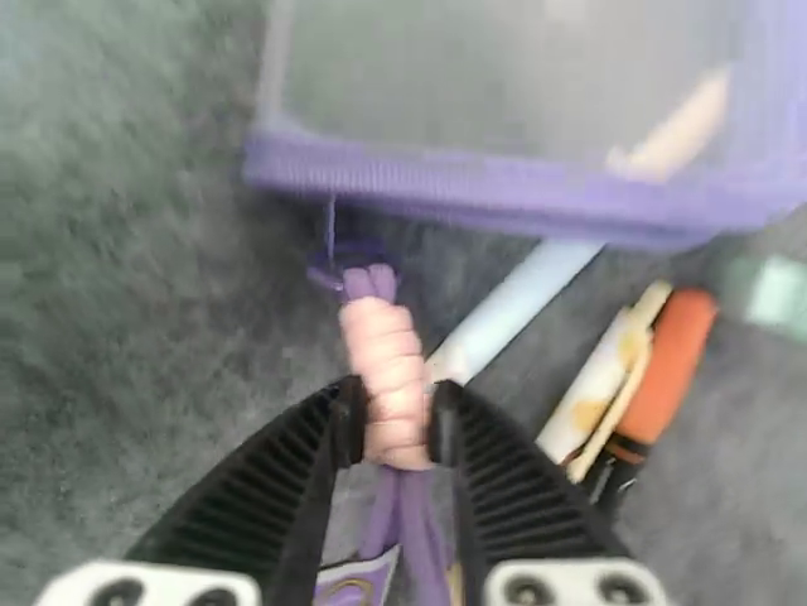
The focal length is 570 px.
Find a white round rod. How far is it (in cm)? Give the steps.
Pixel: (505, 317)
Edge pixels: (494, 287), (529, 322)
Apparent span = √((529 - 494)² + (322 - 287)²) = 49 px
True span ≈ 1.2 cm
Depth = focal length · true span / apparent span = 570 · 1.2 / 49 = 14.0 cm
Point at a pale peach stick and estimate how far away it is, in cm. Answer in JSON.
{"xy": [668, 126], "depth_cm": 15.3}
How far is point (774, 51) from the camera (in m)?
0.155
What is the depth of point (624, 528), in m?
0.158
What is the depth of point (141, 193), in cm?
14.0
